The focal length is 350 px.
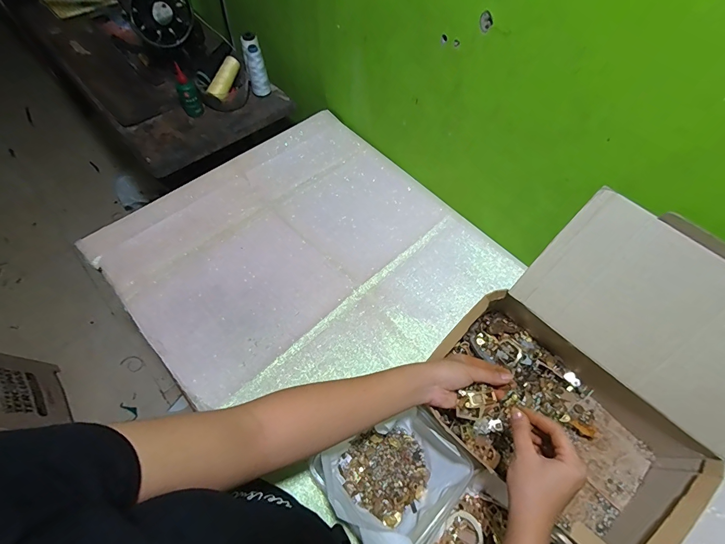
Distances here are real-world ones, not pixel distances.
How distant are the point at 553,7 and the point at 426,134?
287 millimetres

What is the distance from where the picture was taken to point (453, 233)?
2.373 ft

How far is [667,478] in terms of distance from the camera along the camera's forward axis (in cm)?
47.8

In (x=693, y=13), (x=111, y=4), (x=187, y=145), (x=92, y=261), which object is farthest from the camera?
(x=111, y=4)

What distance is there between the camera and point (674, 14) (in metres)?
0.358

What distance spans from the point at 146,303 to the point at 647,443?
848 mm

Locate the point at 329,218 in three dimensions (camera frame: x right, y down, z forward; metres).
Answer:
(-0.068, -0.113, 0.740)

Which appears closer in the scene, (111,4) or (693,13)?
(693,13)

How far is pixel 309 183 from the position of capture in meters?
0.786

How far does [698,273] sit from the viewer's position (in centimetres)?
43.6

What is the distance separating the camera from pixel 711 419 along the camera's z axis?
43.3 centimetres

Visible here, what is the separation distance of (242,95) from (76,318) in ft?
3.924

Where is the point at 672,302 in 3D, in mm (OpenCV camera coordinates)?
(392, 39, 448)

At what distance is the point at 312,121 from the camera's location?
0.866 meters

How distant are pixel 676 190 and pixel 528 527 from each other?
16.07 inches

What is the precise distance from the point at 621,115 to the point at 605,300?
0.234 m

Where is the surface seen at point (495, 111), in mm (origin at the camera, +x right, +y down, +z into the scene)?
(209, -253, 557)

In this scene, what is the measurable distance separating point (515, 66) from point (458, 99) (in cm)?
10.9

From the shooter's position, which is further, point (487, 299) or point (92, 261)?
point (92, 261)

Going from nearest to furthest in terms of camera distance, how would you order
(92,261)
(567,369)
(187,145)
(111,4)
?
(567,369) < (92,261) < (187,145) < (111,4)

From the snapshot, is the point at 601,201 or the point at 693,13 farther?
the point at 601,201

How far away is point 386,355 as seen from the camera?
0.593m

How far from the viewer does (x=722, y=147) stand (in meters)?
0.372
